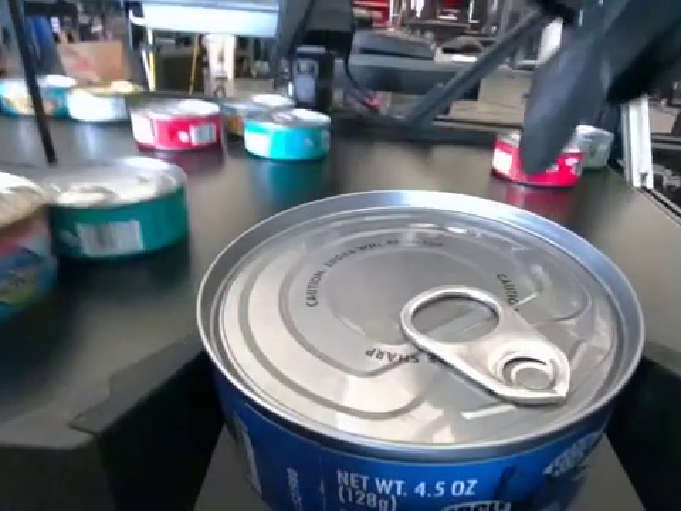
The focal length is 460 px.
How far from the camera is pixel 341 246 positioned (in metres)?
0.107

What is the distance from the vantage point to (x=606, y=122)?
507 millimetres

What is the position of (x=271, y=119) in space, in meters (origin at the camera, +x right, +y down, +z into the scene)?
(-0.066, -0.131, 0.450)

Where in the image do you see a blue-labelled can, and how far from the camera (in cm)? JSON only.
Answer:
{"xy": [422, 334], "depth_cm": 8.3}

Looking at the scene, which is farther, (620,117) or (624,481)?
(620,117)

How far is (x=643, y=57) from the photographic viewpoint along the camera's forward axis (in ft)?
0.506

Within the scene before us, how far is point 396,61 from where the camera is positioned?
85.5 cm

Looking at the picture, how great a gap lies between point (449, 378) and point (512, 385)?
0.010m

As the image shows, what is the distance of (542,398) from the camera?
0.070m

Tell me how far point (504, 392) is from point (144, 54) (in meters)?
1.183

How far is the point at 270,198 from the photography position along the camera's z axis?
349mm

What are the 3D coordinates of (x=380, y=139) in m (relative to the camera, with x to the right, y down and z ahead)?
(0.047, -0.134, 0.531)

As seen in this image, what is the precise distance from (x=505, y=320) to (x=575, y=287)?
18 mm

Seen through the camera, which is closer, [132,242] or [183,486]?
[183,486]

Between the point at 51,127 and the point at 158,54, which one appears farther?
the point at 158,54

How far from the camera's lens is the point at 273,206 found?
334 millimetres

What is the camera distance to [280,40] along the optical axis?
1.731ft

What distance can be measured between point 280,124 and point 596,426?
40.4 cm
